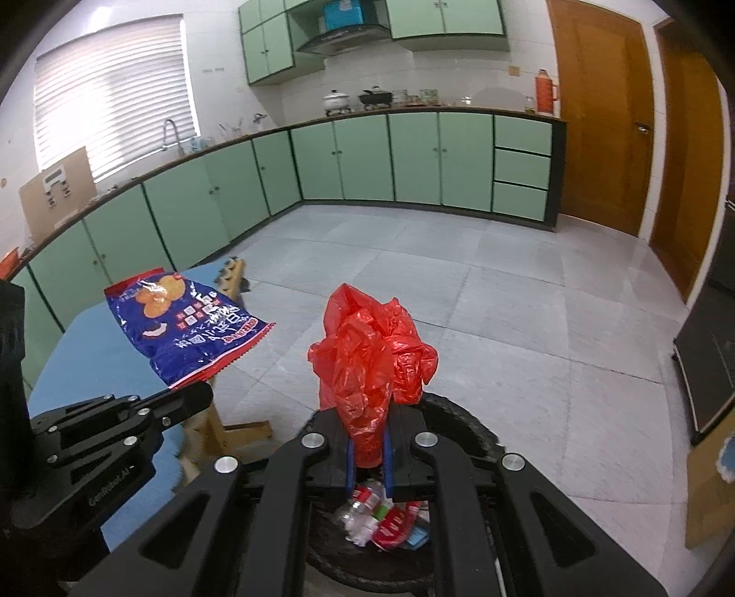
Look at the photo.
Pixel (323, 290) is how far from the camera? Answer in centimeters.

The camera is 129.8 centimeters from pixel (323, 290).

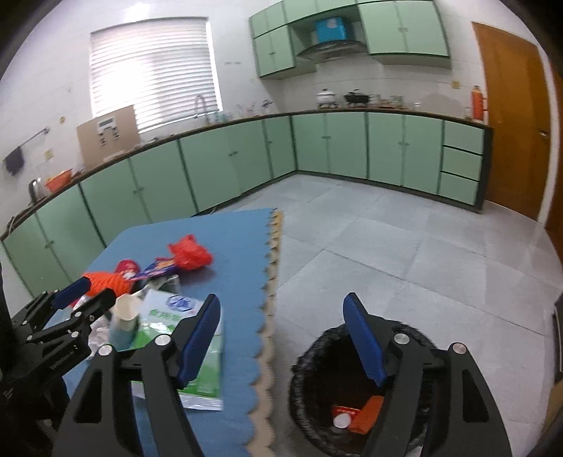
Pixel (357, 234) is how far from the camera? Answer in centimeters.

The camera is 132.3 centimeters from pixel (357, 234).

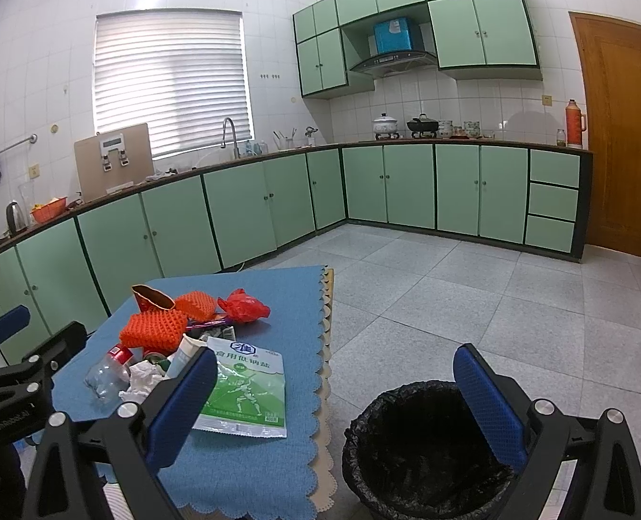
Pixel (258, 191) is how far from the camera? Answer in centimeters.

The camera is 205.1 centimeters from pixel (258, 191).

